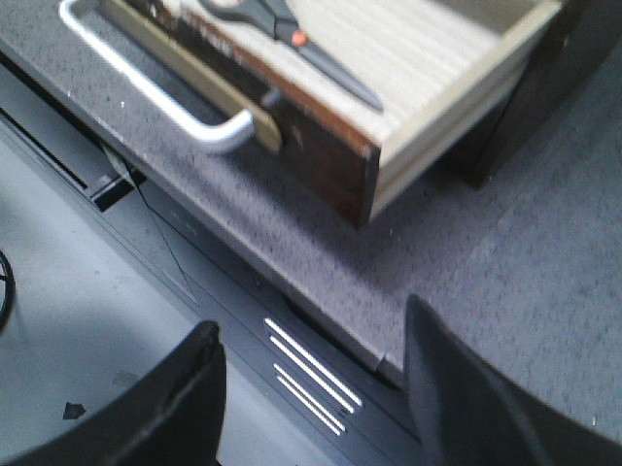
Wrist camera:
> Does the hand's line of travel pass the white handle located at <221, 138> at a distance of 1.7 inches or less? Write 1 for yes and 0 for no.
0
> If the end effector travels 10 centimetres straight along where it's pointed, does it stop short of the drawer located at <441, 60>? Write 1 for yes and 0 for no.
1
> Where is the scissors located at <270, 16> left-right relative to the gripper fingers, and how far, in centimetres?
left by 3.1 centimetres
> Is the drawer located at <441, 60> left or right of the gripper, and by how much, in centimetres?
right by 8.3 centimetres
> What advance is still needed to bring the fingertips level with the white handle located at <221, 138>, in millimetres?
155 millimetres
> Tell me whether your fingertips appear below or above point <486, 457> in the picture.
above
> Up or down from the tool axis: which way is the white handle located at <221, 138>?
up
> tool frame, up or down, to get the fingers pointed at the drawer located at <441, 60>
up
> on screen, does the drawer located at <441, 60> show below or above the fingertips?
above
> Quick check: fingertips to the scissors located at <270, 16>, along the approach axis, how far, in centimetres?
25.9 centimetres
